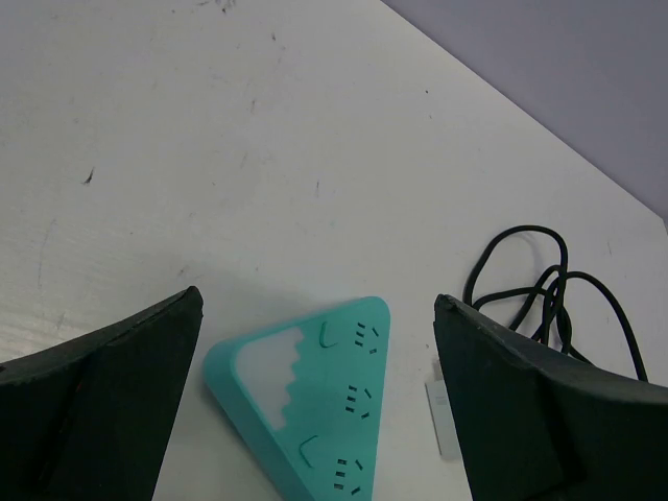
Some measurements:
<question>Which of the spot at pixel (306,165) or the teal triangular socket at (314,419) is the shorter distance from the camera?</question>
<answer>teal triangular socket at (314,419)</answer>
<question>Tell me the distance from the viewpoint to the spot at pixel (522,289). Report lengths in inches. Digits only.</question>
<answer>16.9</answer>
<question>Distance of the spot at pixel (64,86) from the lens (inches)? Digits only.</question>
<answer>10.2</answer>
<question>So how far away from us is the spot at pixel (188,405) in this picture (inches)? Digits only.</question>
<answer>9.1</answer>
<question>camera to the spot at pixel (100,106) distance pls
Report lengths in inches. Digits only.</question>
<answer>10.5</answer>
